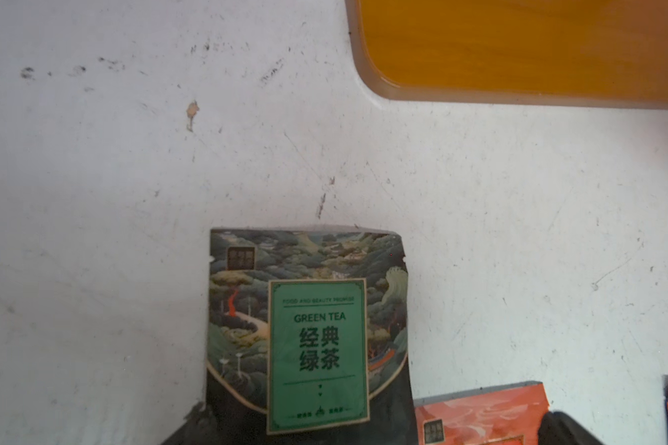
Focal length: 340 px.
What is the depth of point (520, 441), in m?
0.158
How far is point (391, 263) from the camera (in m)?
0.145
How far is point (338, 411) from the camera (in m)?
0.128
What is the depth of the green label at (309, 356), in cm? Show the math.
True size ≈ 3.7 cm
Edges: (269, 357), (367, 355)
Size in pixels = √((367 - 269)² + (357 - 355)²) = 98 px
Distance = focal length × true size / size in pixels = 340 × 3.7 / 98 = 12.8 cm
